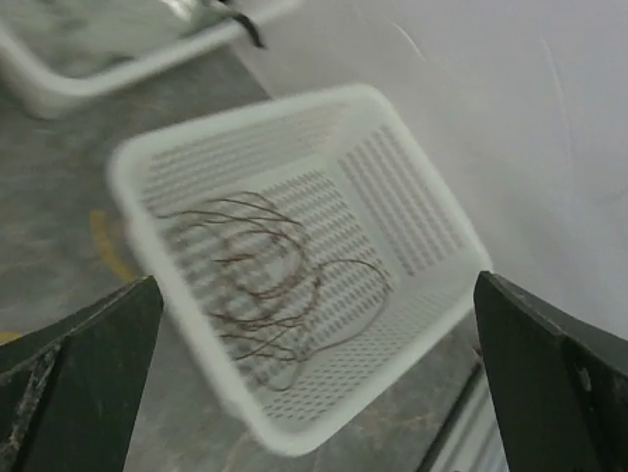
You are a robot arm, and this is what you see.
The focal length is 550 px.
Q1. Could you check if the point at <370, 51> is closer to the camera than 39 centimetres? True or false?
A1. False.

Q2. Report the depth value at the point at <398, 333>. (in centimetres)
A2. Roughly 54.4 centimetres.

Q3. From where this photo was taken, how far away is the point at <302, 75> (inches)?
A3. Roughly 27.9 inches.

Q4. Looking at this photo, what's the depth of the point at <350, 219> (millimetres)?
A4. Roughly 663 millimetres.

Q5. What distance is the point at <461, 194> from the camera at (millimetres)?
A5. Roughly 652 millimetres.

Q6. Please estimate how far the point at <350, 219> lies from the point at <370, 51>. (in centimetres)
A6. Roughly 20.0 centimetres.

